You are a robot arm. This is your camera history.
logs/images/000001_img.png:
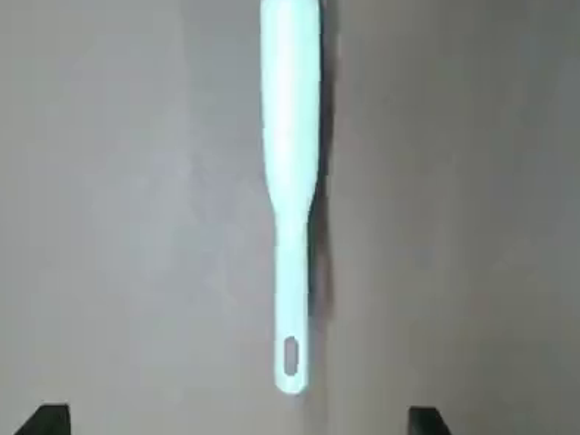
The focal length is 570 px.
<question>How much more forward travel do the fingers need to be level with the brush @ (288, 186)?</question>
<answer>257 mm.</answer>
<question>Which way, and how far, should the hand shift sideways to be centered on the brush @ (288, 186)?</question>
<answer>Right by 15 mm.</answer>
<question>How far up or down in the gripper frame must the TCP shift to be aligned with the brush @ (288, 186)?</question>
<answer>Up by 50 mm.</answer>
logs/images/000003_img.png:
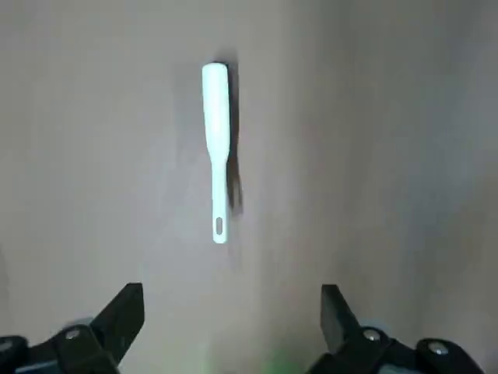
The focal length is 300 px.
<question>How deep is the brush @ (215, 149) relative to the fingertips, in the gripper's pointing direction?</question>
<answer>333 mm.</answer>
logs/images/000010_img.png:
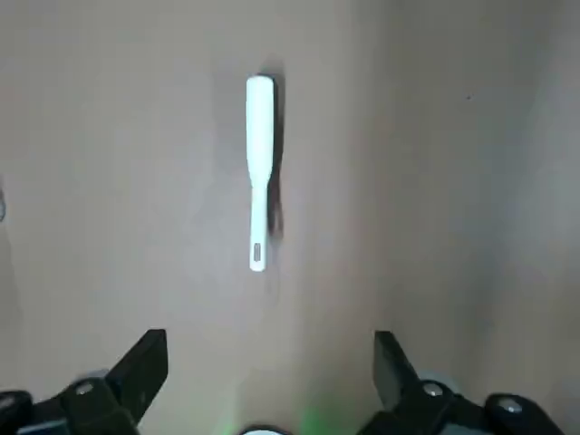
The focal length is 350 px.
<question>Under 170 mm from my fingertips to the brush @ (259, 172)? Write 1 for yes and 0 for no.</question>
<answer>0</answer>
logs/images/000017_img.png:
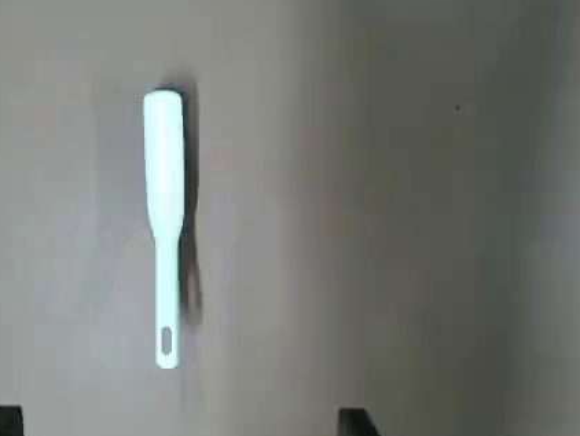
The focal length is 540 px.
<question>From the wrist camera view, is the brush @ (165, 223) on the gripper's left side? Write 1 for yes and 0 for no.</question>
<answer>1</answer>
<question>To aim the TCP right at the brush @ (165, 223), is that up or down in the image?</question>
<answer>Up.</answer>
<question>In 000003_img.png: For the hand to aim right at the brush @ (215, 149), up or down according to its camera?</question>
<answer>Up.</answer>
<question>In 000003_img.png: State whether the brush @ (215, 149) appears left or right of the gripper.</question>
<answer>Left.</answer>
